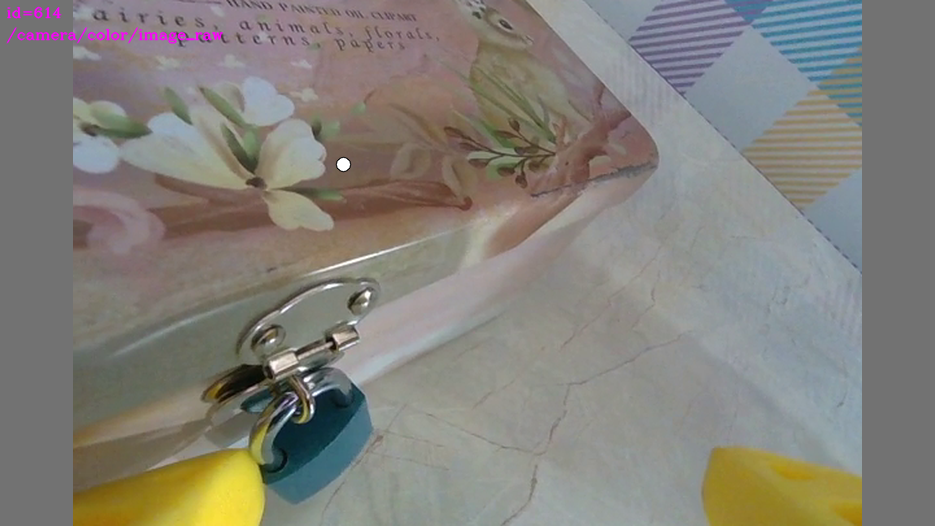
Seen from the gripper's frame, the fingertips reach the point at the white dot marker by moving 23mm to the left, 53mm up and 17mm forward.
